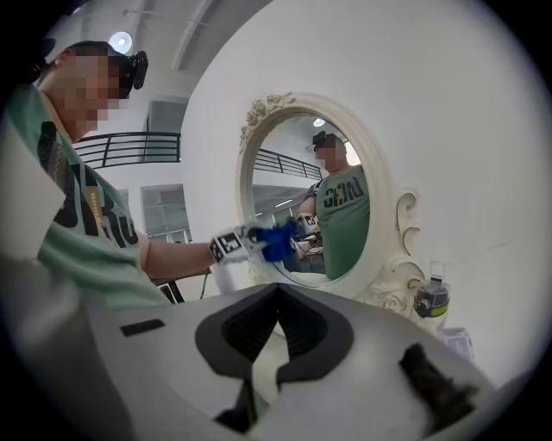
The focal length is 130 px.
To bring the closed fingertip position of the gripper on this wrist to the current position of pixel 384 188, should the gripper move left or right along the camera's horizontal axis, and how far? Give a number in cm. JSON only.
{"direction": "right", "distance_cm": 20.1}

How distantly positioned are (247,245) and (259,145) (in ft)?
1.28

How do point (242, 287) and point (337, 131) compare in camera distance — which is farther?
point (242, 287)

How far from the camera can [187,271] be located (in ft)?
1.13

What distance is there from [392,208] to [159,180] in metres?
2.88

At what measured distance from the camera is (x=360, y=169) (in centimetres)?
23.0

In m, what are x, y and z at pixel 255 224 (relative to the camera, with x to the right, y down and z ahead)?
(-0.071, 0.014, 0.408)

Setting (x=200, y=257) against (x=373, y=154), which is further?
(x=200, y=257)

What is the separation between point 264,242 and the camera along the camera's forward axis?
0.39m

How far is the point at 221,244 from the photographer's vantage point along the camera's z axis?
0.944 ft

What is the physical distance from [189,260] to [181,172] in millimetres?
2498

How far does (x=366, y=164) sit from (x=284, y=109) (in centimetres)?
29.1

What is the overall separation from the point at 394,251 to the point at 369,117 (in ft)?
0.88

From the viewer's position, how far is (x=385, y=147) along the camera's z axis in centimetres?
18.1

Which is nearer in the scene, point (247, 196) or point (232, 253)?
point (232, 253)

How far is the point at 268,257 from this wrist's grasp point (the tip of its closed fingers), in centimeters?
30.5

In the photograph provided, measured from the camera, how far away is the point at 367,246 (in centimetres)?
23.6

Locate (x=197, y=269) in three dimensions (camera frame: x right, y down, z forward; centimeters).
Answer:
(-25.2, 15.3, 35.5)

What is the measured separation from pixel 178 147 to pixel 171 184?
0.93 metres

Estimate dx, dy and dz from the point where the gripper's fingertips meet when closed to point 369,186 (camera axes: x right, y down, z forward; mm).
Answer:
(180, -117, 108)

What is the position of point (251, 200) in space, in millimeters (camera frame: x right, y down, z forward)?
(-117, -88, 563)

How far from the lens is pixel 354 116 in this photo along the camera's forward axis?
201 mm

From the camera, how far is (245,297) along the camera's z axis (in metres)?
0.08

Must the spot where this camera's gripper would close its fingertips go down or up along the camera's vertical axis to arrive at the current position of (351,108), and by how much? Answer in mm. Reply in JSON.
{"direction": "up", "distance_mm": 287}

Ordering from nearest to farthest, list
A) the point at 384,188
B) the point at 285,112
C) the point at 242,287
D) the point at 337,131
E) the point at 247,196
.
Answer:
1. the point at 384,188
2. the point at 337,131
3. the point at 285,112
4. the point at 247,196
5. the point at 242,287

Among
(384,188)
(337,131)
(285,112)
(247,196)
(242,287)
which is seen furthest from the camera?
(242,287)

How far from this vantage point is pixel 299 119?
0.34 metres
